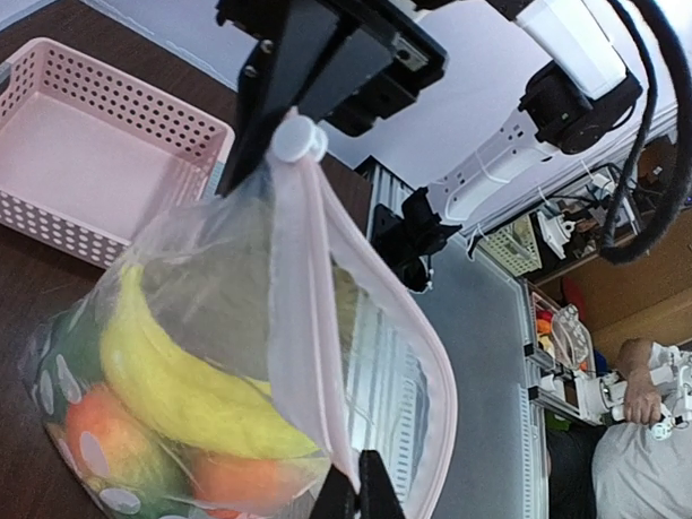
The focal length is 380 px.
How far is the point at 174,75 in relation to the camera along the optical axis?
526mm

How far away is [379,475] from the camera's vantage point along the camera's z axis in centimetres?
7.6

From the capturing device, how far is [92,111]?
0.393m

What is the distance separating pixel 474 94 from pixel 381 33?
1.923ft

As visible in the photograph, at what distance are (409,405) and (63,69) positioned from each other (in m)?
0.650

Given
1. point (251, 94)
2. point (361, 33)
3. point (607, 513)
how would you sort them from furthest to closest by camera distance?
point (607, 513), point (251, 94), point (361, 33)

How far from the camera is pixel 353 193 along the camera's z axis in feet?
2.198

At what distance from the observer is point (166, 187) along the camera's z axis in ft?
1.421

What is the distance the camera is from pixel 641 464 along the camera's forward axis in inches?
23.76

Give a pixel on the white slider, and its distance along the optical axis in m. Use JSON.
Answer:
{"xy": [300, 137], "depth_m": 0.112}

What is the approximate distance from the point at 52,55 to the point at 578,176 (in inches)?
35.99

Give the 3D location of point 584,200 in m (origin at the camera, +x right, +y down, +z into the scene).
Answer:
(0.520, -0.132, 0.716)

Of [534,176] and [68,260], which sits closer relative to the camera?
[68,260]

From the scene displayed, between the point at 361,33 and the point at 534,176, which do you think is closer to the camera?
the point at 361,33

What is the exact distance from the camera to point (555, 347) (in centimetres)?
123.1

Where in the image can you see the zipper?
(312, 327)

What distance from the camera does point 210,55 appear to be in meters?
0.590

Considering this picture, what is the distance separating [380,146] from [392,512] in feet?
2.401

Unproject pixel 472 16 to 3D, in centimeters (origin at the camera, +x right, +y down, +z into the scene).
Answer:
(20.3, -39.9, 51.3)
